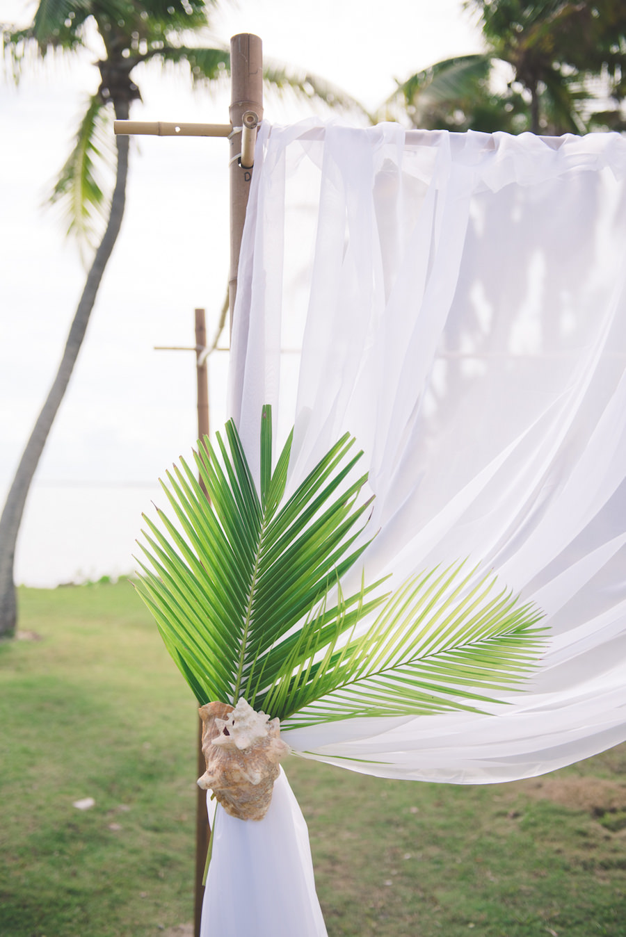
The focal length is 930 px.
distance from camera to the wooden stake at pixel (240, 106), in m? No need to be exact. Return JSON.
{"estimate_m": 1.91}

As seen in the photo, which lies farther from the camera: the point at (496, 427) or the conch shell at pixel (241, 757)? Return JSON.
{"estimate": "point at (496, 427)"}

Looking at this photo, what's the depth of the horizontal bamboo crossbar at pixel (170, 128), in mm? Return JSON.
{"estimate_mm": 1931}

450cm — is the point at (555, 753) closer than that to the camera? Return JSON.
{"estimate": true}

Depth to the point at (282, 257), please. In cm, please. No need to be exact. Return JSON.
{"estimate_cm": 189}

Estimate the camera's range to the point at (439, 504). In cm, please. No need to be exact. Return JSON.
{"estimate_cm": 193}

